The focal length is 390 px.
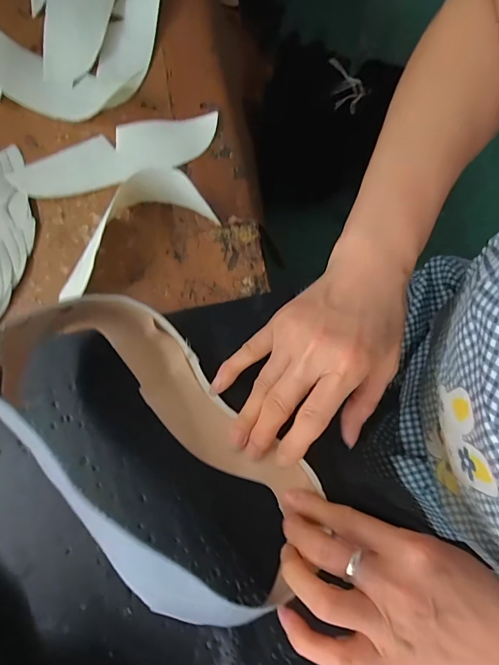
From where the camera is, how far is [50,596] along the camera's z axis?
0.844 feet

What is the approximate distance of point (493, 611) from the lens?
8.18 inches

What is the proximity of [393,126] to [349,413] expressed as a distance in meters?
0.219

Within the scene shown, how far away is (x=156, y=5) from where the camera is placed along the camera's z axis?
0.409 metres

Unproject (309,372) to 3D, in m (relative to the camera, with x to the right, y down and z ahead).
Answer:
(0.038, 0.027, 0.248)

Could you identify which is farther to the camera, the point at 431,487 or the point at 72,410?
the point at 431,487

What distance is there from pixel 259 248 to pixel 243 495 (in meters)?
0.213

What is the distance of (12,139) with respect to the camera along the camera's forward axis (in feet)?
1.270

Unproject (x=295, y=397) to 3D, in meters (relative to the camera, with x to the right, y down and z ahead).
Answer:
(0.029, 0.043, 0.250)

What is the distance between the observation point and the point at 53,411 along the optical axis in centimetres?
29.3

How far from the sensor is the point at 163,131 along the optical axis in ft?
1.277

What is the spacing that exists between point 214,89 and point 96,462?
0.379m

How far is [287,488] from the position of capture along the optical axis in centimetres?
28.0

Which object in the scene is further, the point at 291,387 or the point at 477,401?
the point at 291,387

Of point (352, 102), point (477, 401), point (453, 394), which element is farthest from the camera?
point (352, 102)

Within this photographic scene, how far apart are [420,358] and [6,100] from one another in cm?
48.0

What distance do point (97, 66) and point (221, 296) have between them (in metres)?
0.282

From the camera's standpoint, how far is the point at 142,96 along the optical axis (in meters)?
0.399

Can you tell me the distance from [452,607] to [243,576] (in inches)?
5.20

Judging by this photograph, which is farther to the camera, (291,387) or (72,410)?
(72,410)

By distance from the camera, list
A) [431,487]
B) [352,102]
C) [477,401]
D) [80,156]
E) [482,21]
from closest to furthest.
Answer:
[477,401] < [482,21] < [431,487] < [80,156] < [352,102]

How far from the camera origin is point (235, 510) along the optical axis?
28.6 cm

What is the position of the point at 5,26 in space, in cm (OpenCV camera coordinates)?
(-26.4, -32.7, 43.1)
